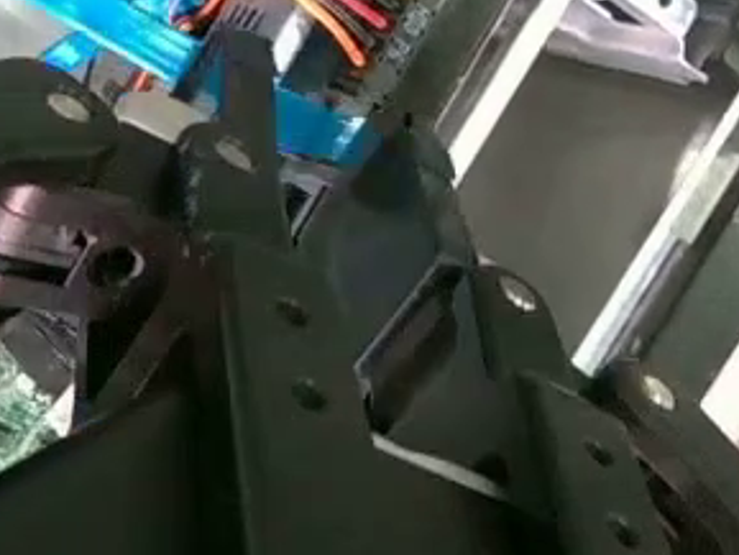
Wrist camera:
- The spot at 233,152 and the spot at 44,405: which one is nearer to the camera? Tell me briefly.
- I'd say the spot at 233,152.
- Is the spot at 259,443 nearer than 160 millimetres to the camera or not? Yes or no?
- yes
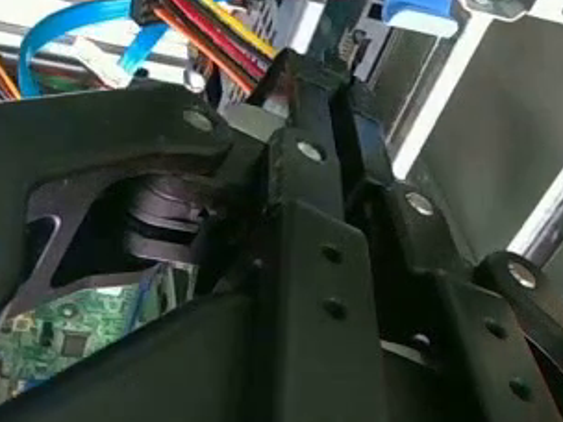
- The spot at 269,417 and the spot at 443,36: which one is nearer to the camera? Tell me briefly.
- I'd say the spot at 269,417.
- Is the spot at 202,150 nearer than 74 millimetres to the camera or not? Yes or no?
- no
